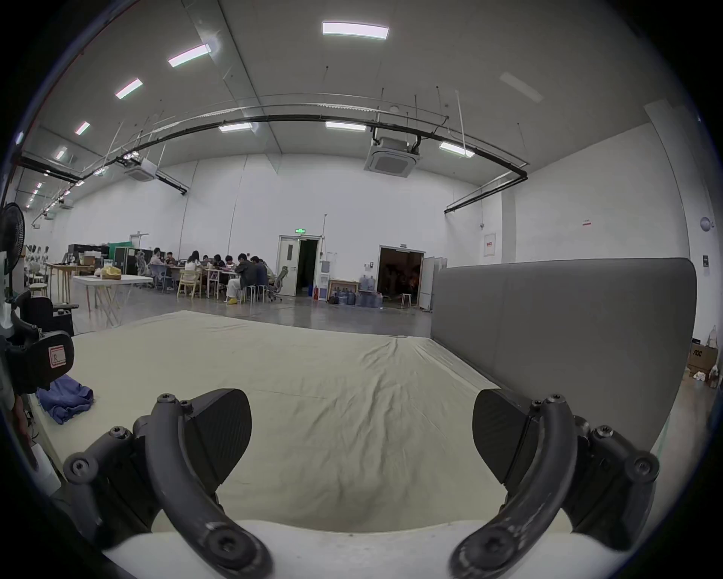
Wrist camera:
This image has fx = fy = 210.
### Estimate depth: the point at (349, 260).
Approx. 7.24 meters

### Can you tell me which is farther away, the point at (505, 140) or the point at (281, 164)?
The point at (281, 164)

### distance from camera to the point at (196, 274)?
Approx. 4.31 meters

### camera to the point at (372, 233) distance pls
Approx. 7.28 meters

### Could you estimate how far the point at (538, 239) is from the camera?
Approx. 5.41 meters

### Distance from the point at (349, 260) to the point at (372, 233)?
Approx. 1.27 meters

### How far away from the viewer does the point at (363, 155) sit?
Approx. 6.76 meters

